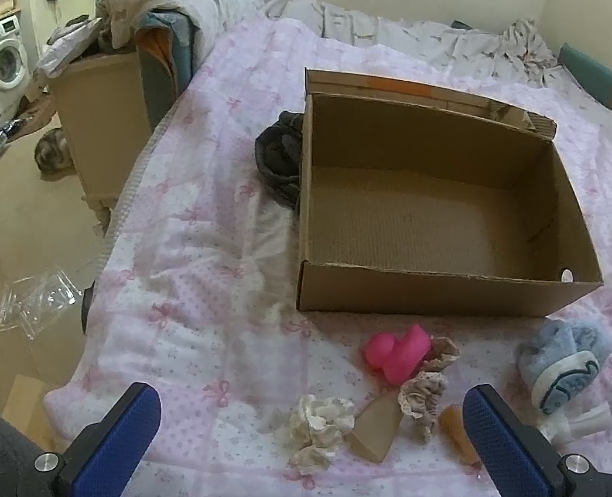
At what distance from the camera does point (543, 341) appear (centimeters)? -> 25.0 cm
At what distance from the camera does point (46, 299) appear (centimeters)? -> 87.6 cm
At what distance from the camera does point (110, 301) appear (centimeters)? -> 31.9 cm
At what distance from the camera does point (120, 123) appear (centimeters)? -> 79.7 cm
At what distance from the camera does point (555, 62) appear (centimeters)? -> 119.4 cm
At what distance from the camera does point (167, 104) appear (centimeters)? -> 56.1 cm
